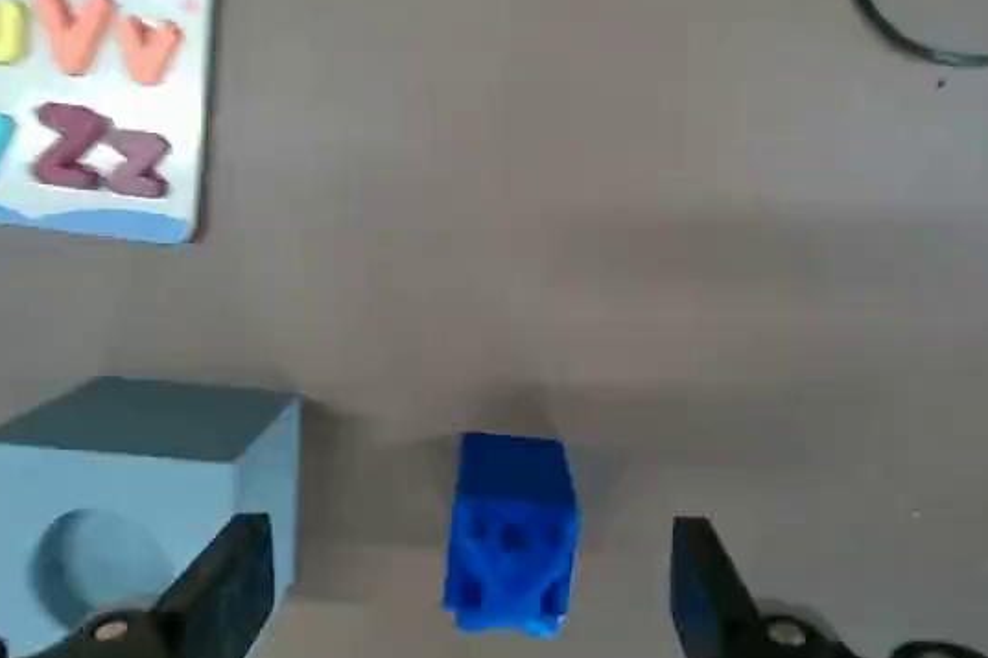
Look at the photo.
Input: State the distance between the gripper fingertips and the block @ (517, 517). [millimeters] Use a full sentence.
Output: The Euclidean distance from the gripper fingertips to the block @ (517, 517) is 96 millimeters.
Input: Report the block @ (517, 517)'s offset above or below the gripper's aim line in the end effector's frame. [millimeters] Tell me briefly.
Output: It's 37 millimeters down.
